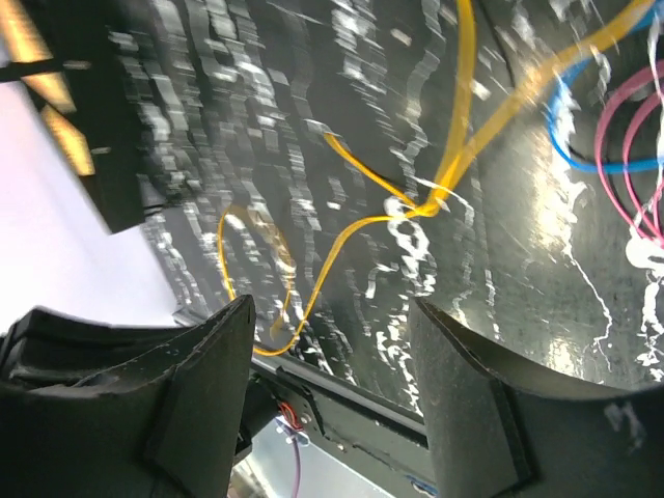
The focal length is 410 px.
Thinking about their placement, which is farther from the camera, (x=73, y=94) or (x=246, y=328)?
(x=73, y=94)

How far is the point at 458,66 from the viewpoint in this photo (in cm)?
18.9

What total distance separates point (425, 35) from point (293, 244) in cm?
21.1

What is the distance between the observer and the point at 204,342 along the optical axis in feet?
0.323

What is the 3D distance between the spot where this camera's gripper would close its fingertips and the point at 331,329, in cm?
24.3

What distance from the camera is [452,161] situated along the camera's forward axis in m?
0.215

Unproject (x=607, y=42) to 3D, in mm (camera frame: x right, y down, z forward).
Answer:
(100, -78, 148)

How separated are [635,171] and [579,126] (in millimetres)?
28

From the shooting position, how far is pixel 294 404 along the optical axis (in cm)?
52.8

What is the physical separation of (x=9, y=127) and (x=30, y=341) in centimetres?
53.6

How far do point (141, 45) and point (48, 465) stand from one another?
0.429 m

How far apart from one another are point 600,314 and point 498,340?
6.5 cm

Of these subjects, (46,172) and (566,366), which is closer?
(566,366)

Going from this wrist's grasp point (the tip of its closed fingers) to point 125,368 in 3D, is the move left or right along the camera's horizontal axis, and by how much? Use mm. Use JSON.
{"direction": "left", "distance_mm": 42}

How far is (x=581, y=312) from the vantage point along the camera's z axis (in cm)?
20.5

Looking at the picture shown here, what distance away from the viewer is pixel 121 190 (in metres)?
0.464

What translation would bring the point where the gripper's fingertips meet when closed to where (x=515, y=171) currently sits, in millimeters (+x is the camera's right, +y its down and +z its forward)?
(88, -59, 45)

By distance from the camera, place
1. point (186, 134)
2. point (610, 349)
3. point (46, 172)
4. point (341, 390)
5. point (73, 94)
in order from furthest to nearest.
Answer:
point (46, 172) → point (341, 390) → point (186, 134) → point (73, 94) → point (610, 349)

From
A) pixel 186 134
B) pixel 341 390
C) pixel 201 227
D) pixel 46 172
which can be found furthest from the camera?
pixel 46 172

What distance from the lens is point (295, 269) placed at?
0.380 metres

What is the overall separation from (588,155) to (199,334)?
0.168m

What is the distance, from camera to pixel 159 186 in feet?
1.696

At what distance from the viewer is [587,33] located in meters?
0.151

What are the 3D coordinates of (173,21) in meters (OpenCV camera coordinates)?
(-0.132, -0.189, 0.327)

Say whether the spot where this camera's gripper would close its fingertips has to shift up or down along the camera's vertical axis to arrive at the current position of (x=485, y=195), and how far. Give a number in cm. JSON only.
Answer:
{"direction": "up", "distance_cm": 5.0}

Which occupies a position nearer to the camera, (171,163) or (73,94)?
(73,94)

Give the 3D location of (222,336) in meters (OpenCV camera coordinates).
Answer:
(-0.029, 0.022, 0.105)
